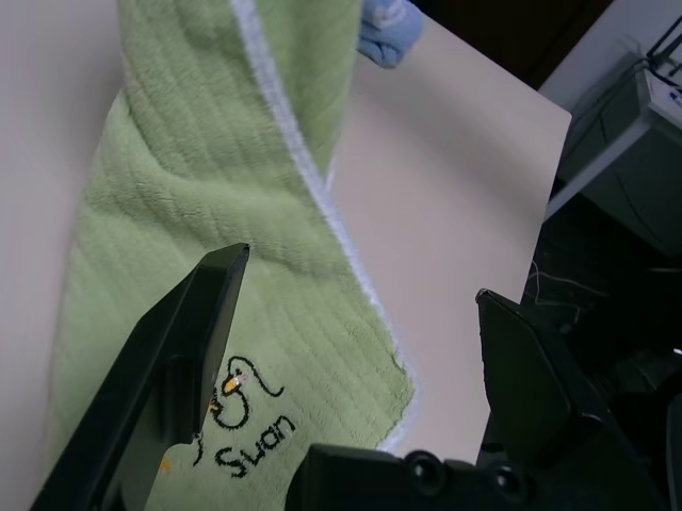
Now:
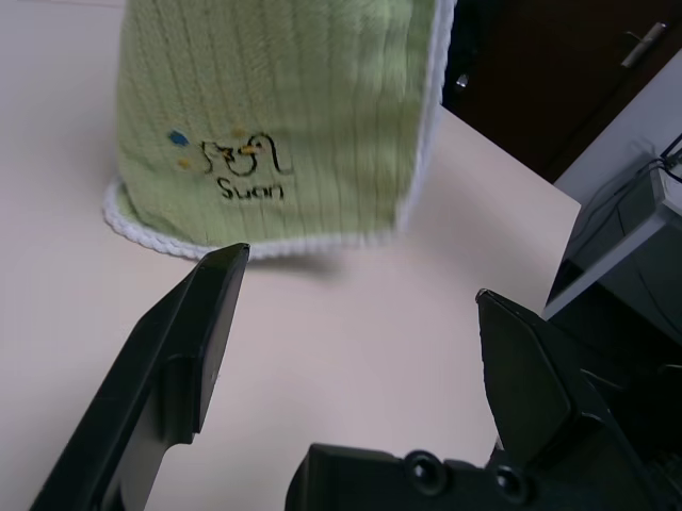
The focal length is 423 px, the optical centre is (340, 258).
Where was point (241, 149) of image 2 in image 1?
moved
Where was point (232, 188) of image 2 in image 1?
moved
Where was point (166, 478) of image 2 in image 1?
hidden
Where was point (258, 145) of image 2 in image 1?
moved
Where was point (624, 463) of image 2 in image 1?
on the gripper
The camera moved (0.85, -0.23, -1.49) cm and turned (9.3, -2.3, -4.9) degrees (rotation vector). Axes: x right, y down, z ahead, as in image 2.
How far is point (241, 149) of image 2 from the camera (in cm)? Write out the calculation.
Same point in image 1: it moved, so can't triangulate
Depth ≈ 22.8 cm
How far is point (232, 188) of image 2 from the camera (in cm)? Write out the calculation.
Same point in image 1: it moved, so can't triangulate
Depth ≈ 24.7 cm
